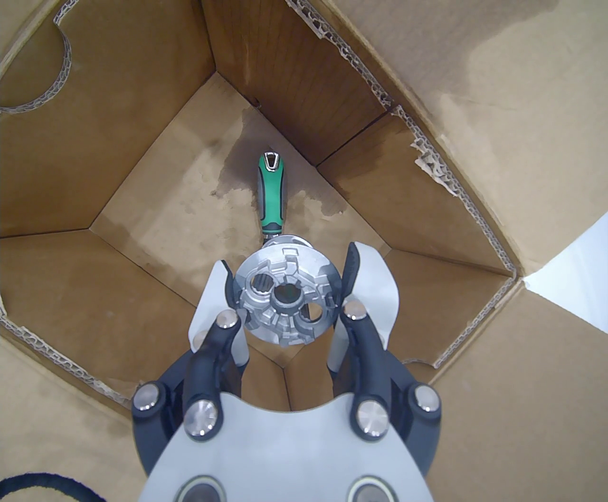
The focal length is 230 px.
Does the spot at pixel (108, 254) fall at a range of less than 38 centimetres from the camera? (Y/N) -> Y.
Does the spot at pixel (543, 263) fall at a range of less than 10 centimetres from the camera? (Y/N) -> N.
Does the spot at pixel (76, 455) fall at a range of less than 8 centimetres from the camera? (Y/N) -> N.
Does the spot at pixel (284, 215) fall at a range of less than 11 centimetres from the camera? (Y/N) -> N.
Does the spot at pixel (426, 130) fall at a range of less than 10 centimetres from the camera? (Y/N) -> N.
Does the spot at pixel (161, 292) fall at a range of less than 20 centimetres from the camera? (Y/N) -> N.
